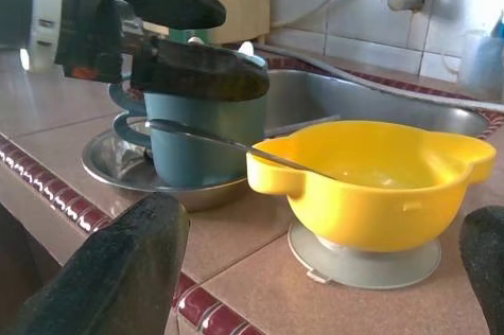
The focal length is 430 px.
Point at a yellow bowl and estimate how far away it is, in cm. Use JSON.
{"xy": [406, 176], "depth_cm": 28.6}
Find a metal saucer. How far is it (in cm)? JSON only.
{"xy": [116, 162], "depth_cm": 32.5}
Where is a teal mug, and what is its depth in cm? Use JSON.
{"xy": [187, 162], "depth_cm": 27.5}
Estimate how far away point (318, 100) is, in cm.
71.7
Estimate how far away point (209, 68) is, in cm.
22.8
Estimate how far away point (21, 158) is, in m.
0.365
